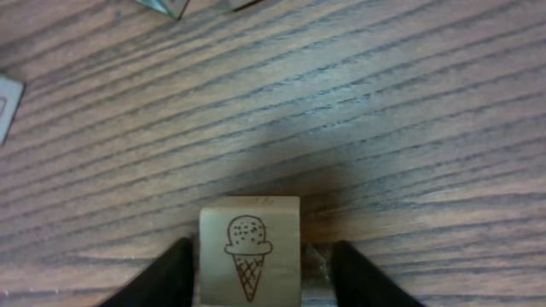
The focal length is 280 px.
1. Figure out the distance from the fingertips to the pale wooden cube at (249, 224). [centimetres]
2.2cm.
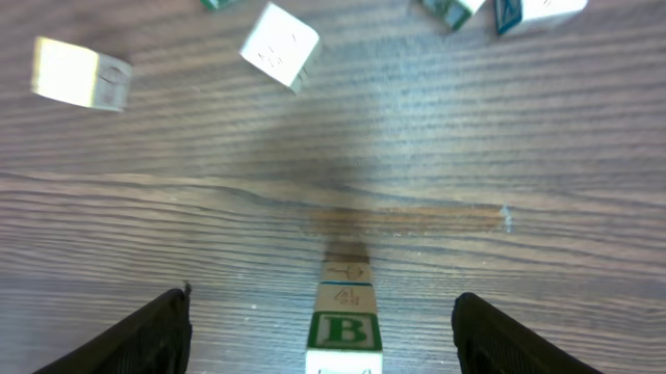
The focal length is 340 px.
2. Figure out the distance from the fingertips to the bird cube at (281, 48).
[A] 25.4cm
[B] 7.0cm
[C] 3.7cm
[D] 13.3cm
D
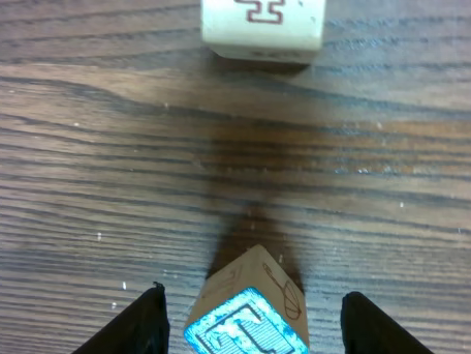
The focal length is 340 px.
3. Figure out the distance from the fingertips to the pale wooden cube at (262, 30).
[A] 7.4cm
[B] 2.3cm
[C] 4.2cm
A
